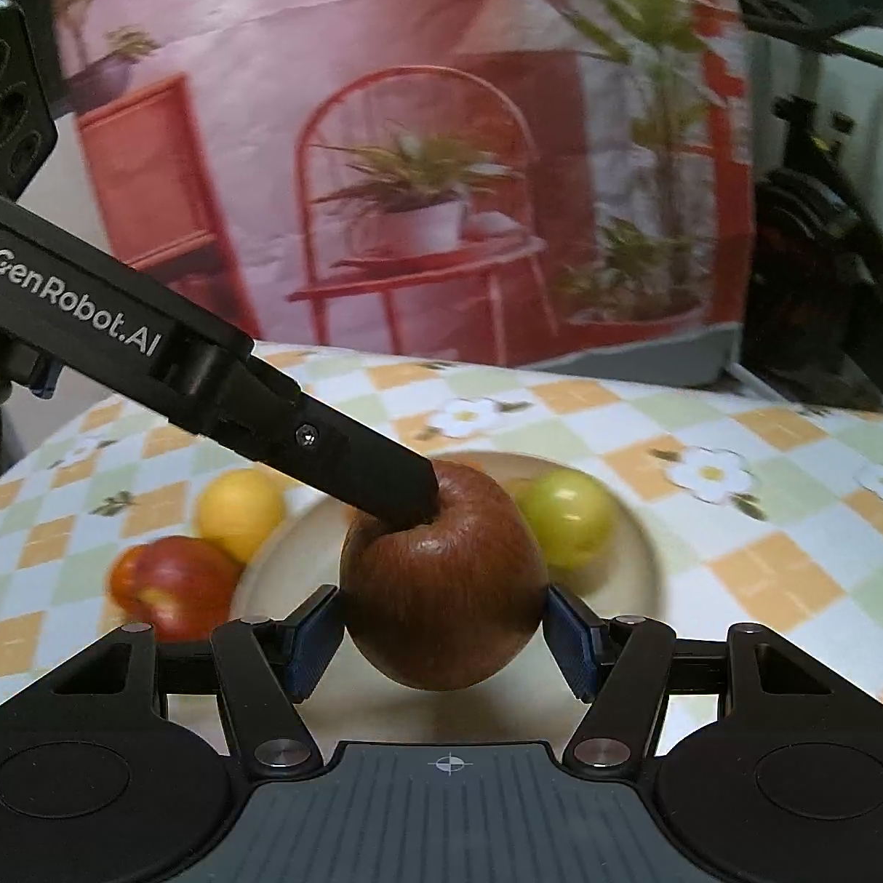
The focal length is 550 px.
Let's figure out how wide the dark red apple located at 441,599 is. Report lengths in cm. A rough figure will do.
Answer: 5 centimeters
how far away is the dark red apple located at 441,599 from the lemon located at 240,510
Report lengths in cm. A rough figure will do.
Answer: 19 centimeters
What's the depth of the lemon located at 240,510 in this frame, in cm? A rough figure will do.
Answer: 27 centimeters
From the camera's point of view, which is nearer: the green fruit located at 567,510 or the dark red apple located at 441,599?
Answer: the dark red apple
